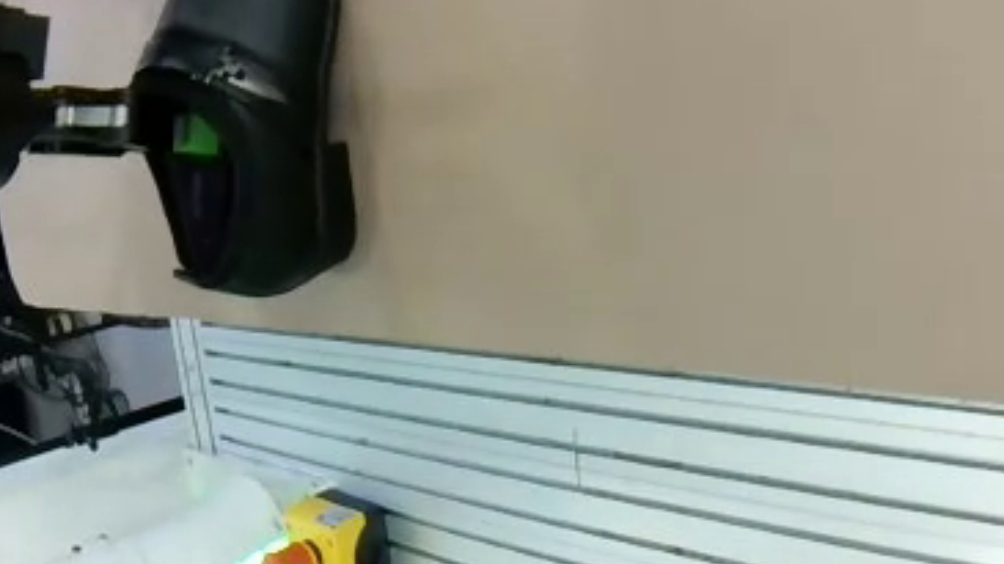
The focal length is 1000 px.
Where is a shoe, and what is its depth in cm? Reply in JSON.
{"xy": [251, 171], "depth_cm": 48.4}
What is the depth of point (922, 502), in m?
0.498
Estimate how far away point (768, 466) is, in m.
0.567
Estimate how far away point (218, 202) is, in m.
0.508
